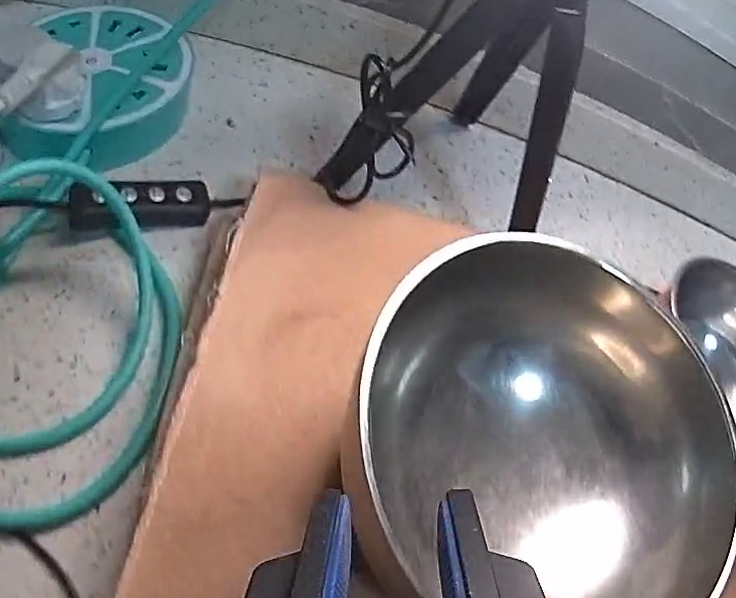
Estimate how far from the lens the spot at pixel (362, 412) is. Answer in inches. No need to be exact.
6 in
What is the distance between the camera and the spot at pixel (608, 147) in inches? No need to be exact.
16 in
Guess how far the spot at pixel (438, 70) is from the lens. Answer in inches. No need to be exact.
10 in
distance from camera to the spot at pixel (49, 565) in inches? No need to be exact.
8 in
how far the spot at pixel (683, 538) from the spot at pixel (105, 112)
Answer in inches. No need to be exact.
12 in
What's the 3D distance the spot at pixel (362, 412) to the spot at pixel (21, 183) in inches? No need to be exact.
8 in
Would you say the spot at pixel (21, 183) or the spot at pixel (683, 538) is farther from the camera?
The spot at pixel (21, 183)
